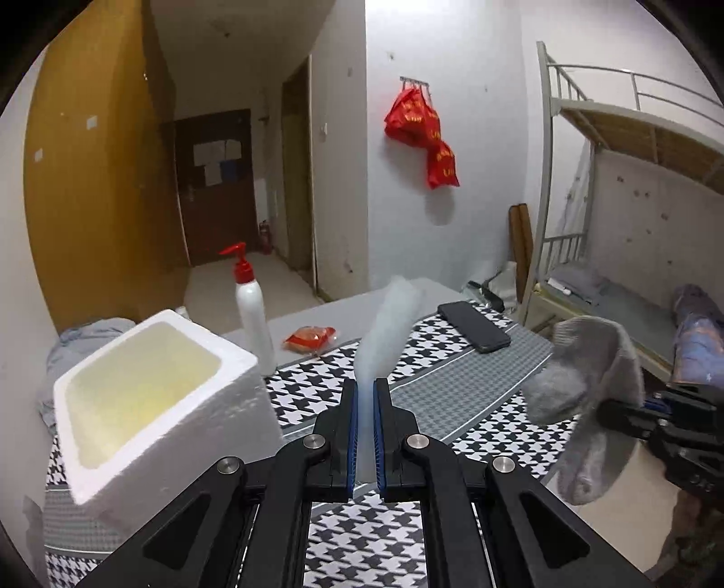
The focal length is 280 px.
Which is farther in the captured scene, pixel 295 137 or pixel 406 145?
pixel 295 137

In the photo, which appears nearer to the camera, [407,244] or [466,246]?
[407,244]

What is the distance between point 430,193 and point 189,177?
3116mm

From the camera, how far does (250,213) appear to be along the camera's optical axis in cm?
342.5

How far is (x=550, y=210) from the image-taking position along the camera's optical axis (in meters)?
1.863

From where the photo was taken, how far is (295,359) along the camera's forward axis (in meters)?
0.444

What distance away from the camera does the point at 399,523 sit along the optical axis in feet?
0.703

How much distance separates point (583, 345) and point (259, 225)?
3.954 meters

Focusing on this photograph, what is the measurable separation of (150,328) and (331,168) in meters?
1.677

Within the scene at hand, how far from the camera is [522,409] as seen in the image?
0.331 metres

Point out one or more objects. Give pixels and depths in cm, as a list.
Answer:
- foam box (149, 389): 23.8 cm
- white sock (389, 325): 14.1 cm

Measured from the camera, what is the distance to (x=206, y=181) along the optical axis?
291.4 cm

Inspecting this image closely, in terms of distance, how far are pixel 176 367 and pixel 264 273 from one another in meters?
2.873

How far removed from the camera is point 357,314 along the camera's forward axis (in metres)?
0.572

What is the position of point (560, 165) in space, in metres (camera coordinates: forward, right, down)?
(1.623, 1.619, -1.229)

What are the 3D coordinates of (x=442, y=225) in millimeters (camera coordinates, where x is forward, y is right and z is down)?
(1672, 505, -575)

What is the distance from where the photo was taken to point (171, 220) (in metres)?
2.305
